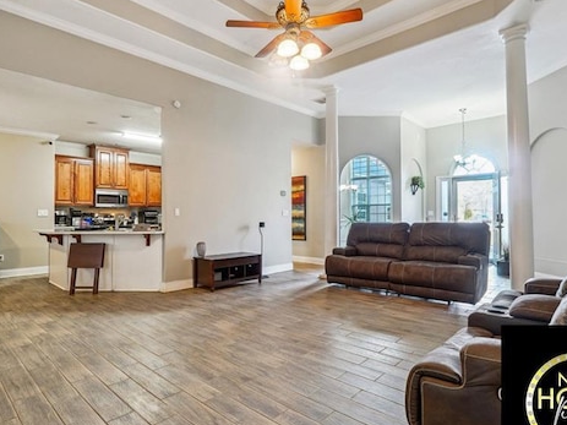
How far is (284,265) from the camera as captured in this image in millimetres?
6750

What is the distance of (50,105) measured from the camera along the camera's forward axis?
4.84 metres

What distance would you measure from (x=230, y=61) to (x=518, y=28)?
381 centimetres

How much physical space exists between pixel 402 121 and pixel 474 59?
9.23 feet

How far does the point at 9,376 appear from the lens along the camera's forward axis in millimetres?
2157

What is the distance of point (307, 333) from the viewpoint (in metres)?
3.10

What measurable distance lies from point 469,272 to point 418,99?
424 centimetres

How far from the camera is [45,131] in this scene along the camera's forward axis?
633 cm

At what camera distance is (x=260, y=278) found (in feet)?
18.0

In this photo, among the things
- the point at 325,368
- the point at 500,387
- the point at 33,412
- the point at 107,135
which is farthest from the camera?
the point at 107,135

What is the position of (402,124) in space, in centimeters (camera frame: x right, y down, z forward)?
(279, -208, 798)

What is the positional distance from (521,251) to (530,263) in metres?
0.18

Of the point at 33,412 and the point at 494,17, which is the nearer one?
the point at 33,412

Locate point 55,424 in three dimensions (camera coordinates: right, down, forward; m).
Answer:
(-1.22, 1.14, 1.66)

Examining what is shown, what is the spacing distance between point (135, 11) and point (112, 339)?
380 centimetres

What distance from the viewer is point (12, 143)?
6110mm

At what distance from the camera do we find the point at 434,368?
4.40ft

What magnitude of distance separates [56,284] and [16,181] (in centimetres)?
253

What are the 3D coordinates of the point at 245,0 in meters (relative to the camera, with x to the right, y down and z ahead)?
(-0.52, -2.82, 4.42)

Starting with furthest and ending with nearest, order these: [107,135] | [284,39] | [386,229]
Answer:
[107,135] > [386,229] > [284,39]

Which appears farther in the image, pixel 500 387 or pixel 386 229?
pixel 386 229

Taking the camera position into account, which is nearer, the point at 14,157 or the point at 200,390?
the point at 200,390

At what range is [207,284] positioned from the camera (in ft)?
16.0
